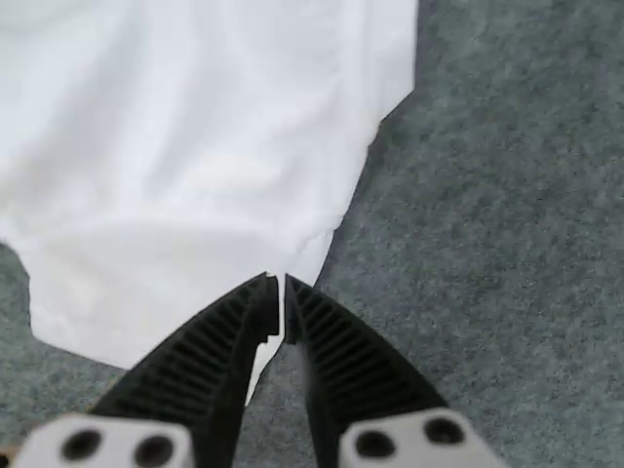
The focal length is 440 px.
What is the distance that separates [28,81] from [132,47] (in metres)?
0.044

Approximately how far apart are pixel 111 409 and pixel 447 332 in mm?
196

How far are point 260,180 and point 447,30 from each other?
0.359ft

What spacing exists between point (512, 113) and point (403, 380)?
6.89 inches

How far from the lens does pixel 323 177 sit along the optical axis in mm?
210

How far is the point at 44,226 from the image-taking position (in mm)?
197

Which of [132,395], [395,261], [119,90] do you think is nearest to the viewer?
[132,395]

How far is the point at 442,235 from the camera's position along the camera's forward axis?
0.226 meters

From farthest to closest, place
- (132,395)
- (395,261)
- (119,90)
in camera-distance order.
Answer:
(395,261) > (119,90) > (132,395)

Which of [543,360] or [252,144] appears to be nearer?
[252,144]

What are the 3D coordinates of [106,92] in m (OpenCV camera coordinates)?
(-0.084, -0.057, 0.187)

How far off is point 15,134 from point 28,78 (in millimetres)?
24

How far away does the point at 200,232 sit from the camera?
0.683ft

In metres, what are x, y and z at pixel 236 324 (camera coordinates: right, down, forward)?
(-0.017, 0.023, 0.108)

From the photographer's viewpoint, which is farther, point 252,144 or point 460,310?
point 460,310

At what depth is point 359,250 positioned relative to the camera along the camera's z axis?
0.728 feet

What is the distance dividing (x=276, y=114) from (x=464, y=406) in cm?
19.2

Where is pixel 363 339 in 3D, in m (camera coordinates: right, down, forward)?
(0.013, 0.026, 0.102)

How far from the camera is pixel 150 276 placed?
21.0 cm

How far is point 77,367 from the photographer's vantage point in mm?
215

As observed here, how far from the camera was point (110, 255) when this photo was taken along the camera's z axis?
0.671 ft

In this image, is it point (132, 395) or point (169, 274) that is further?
point (169, 274)

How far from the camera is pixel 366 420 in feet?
0.258
